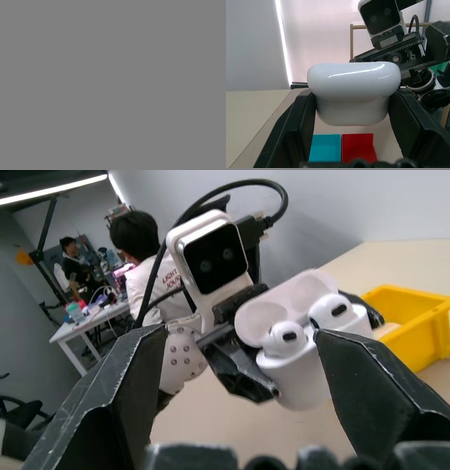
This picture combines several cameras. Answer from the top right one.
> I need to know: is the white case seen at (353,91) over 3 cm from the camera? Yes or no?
Yes.
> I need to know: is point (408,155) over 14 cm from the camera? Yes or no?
No.
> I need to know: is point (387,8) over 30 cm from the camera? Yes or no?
No.
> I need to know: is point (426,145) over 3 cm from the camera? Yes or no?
Yes.
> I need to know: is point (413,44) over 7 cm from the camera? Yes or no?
Yes.
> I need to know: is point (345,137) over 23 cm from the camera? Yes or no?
Yes.
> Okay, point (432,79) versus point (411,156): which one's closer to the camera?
Point (411,156).
